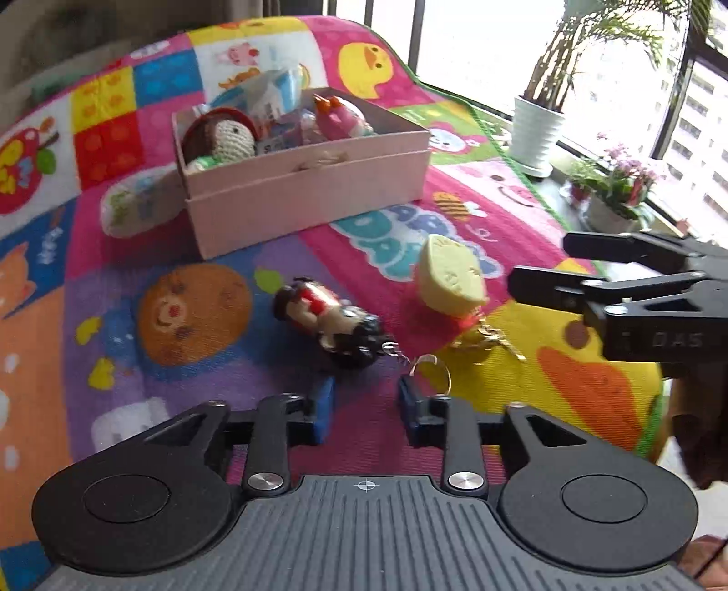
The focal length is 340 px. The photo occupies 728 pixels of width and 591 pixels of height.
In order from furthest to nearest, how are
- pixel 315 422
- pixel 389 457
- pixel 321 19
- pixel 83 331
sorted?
pixel 321 19 > pixel 83 331 > pixel 389 457 > pixel 315 422

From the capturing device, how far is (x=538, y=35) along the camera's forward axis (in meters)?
1.437

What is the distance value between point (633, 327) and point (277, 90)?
0.336 meters

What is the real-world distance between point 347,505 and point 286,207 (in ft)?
0.712

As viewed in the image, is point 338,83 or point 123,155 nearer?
point 123,155

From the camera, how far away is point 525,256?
0.858 feet

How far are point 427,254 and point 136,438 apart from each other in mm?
171

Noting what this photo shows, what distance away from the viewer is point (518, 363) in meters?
0.185

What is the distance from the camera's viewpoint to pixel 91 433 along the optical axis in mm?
130

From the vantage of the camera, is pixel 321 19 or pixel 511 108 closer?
pixel 321 19

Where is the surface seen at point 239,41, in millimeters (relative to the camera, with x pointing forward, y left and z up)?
(388, 197, 403)

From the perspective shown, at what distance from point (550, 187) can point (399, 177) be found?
5.654 ft

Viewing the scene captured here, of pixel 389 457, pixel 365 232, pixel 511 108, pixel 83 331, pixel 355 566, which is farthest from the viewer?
pixel 511 108

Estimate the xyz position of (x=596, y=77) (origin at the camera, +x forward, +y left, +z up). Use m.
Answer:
(1.192, -1.225, 1.186)

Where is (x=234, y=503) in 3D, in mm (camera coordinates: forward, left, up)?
(53, 25, -39)

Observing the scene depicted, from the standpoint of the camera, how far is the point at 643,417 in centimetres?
15.6

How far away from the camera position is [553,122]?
1.348 metres

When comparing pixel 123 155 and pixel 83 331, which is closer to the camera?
pixel 83 331

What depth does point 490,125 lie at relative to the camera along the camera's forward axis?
6.158 feet

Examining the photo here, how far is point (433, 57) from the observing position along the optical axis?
2.167m

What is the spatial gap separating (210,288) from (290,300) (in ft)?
0.230

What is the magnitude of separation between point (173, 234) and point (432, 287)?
0.213m

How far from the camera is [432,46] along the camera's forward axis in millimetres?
2106
